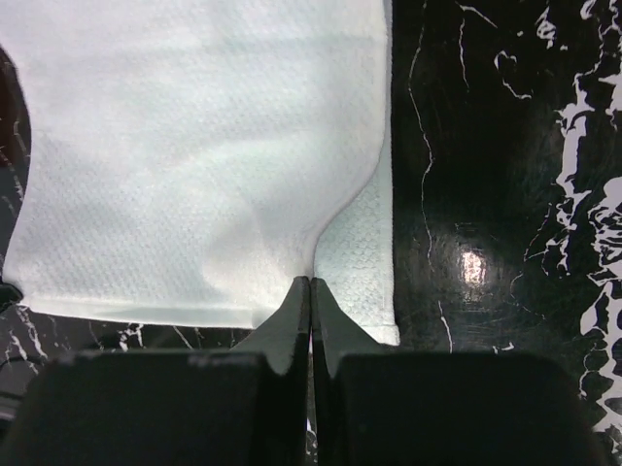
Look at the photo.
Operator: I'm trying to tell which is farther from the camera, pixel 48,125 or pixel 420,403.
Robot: pixel 48,125
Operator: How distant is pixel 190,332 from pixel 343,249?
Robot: about 15.0 centimeters
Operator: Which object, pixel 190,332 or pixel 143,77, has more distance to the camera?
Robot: pixel 190,332
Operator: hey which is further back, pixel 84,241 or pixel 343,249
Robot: pixel 84,241
